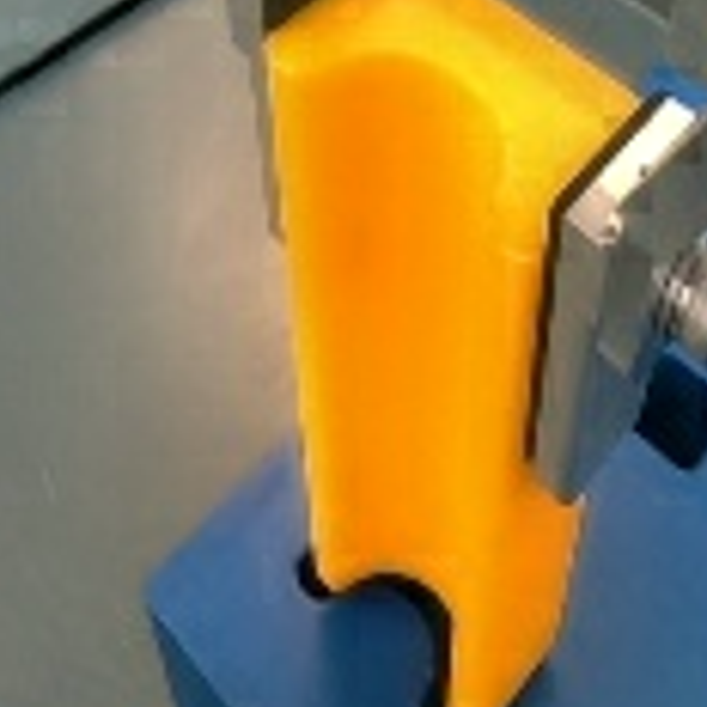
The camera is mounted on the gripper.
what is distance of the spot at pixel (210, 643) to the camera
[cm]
Looks like 20.7 cm.
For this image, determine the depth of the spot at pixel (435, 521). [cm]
It's roughly 17.8 cm from the lens.
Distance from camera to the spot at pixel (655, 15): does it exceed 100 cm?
No
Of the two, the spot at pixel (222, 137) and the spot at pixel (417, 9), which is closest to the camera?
The spot at pixel (417, 9) is the nearer one.
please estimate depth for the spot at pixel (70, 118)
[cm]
I'd estimate 39.3 cm.
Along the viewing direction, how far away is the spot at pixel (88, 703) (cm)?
The camera is 25.5 cm from the spot at pixel (88, 703).
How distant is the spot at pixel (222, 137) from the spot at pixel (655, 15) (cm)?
Best guess: 19.1 cm.
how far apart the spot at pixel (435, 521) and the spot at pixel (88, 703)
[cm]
It comes to 12.6 cm.
